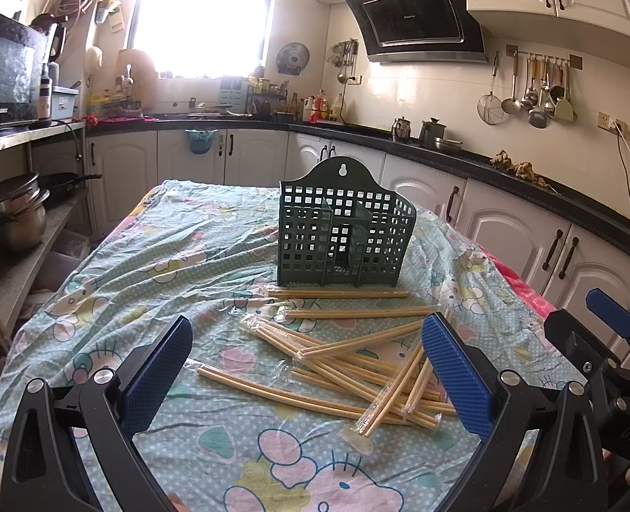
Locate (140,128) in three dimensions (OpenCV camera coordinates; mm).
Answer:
(-927, -670, 1164)

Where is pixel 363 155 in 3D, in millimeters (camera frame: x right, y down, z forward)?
(222, -454, 1204)

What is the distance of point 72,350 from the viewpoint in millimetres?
187

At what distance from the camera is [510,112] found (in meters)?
0.991

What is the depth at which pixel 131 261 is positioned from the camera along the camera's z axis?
337mm

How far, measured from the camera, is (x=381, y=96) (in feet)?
5.505

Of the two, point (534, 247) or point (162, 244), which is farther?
point (534, 247)

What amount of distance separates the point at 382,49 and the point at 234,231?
5.645 ft

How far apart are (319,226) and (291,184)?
8.4 centimetres

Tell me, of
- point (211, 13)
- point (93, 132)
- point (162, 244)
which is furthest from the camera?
point (211, 13)

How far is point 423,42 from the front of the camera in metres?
1.169

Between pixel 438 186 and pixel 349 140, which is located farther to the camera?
pixel 349 140

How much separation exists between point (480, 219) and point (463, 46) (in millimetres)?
1010

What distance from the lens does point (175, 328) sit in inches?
3.74

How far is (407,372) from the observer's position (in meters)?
0.237

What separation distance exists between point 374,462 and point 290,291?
0.750 ft

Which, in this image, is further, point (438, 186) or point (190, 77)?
point (190, 77)

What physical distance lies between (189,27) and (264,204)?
1.958m

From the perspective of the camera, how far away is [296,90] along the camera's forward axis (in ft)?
6.695

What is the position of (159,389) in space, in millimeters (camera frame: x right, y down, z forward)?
(-51, 45, 76)

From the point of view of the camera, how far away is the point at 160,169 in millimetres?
1334

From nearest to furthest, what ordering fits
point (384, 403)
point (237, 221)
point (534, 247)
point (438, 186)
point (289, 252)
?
point (384, 403)
point (289, 252)
point (237, 221)
point (534, 247)
point (438, 186)

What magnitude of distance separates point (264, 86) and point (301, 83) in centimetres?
35.8
